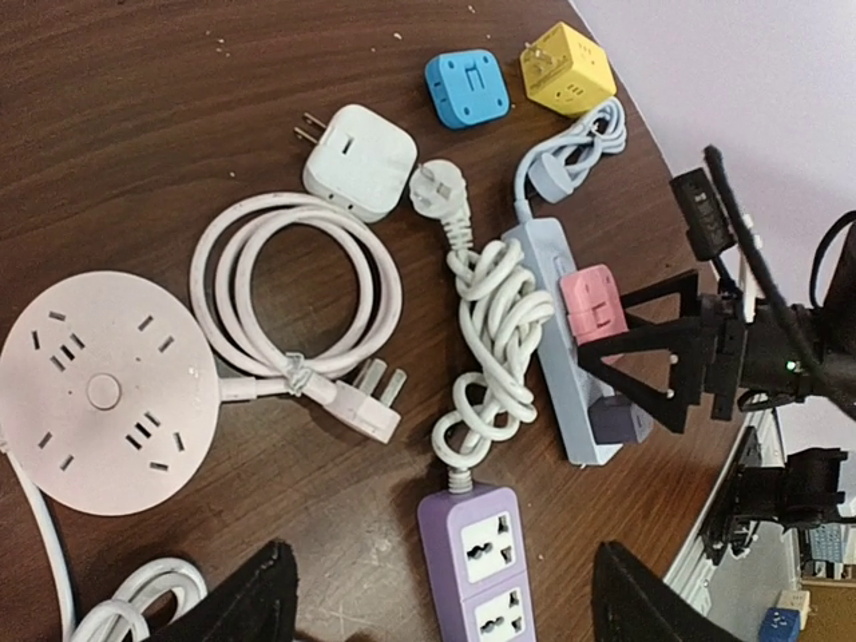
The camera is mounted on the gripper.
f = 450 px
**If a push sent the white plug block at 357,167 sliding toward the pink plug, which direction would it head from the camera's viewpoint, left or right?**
right

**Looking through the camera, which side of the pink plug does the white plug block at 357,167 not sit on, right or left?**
right

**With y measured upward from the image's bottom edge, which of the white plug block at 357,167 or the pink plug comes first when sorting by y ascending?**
the pink plug

